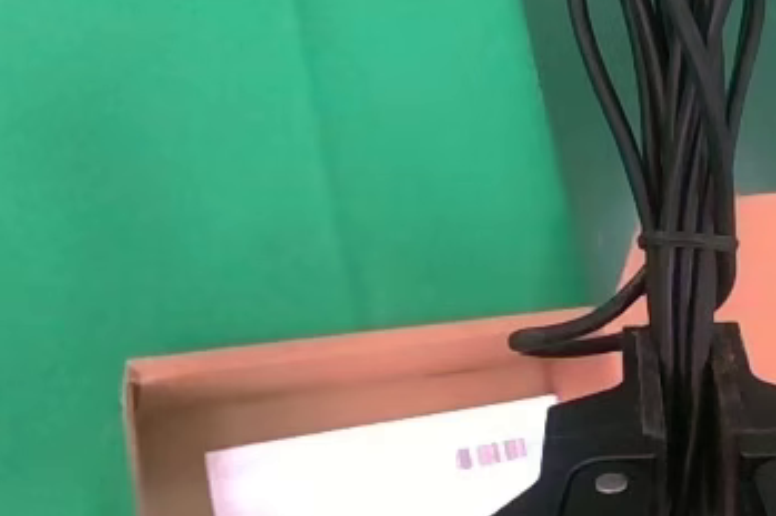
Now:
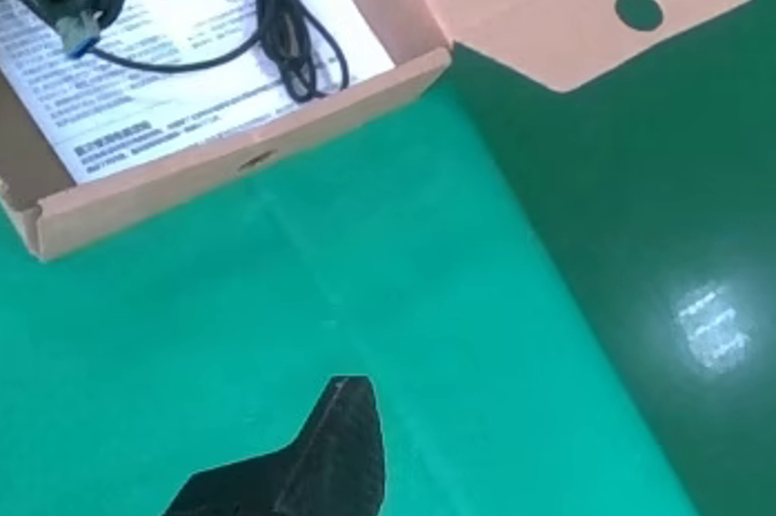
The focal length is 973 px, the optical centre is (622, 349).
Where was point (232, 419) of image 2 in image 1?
out of view
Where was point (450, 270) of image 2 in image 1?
out of view
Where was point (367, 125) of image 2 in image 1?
out of view
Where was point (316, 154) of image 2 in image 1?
out of view
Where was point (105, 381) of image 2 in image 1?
out of view
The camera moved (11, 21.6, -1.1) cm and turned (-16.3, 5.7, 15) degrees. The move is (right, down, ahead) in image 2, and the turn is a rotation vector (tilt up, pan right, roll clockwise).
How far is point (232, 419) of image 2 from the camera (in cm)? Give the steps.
Same point in image 1: out of view, so can't triangulate
Depth ~ 40.1 cm
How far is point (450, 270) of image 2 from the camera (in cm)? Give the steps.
Same point in image 1: out of view, so can't triangulate
Depth ~ 46.5 cm
